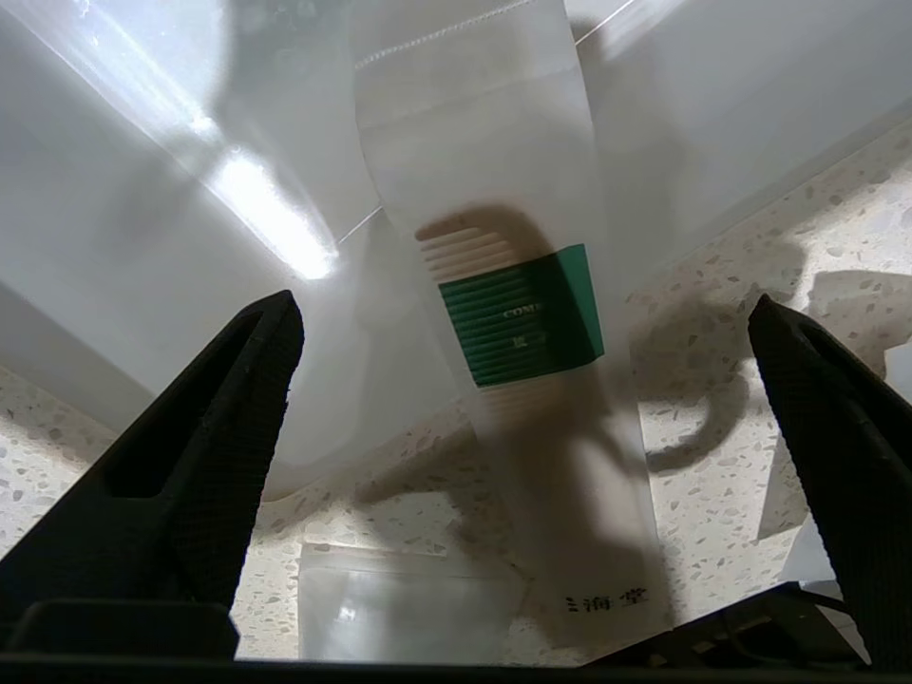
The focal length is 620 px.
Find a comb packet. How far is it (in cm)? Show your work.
Position in the image: (523, 323)
Endpoints: (433, 333), (621, 301)
Size in pixels = √((621 − 433)² + (333 − 301)²) = 191 px
Physical size ≈ 3.9 cm
Distance = focal length × physical size / size in pixels = 620 × 3.9 / 191 = 12.7 cm
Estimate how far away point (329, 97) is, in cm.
22.5
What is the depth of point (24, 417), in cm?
14.0
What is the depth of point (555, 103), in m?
0.104
